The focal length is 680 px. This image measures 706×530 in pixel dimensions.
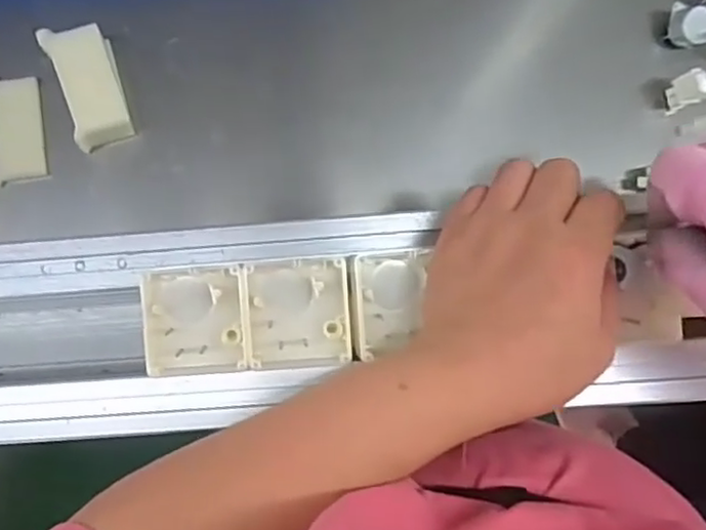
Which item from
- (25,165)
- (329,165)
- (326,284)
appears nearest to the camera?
(326,284)

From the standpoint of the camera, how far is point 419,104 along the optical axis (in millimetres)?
909

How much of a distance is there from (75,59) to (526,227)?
12.44 inches

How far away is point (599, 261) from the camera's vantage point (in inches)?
11.79

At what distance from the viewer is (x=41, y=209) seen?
0.680 meters

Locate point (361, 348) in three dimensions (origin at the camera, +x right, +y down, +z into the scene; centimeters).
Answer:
(0.3, 4.0, 33.1)

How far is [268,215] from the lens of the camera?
0.971m

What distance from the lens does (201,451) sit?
11.76 inches

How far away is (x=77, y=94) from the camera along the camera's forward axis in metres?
0.436

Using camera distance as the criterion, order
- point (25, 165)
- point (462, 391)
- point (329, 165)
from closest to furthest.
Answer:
point (462, 391) → point (25, 165) → point (329, 165)

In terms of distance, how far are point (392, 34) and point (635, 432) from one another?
0.779 meters

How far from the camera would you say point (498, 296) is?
0.295 m

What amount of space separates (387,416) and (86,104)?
0.970 feet

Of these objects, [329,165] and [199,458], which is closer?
[199,458]

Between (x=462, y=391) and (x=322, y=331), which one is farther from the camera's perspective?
(x=322, y=331)

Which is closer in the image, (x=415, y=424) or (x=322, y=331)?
(x=415, y=424)

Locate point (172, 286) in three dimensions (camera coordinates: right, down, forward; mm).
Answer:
(-92, 11, 338)

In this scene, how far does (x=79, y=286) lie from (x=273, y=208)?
63.7 centimetres

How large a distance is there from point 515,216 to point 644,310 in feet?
0.309

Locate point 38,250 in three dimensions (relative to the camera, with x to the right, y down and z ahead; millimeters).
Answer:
(-159, -7, 328)

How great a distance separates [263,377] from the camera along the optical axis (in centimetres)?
34.7

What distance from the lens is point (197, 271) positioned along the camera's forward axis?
1.063 ft

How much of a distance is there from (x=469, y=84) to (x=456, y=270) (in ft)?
2.005
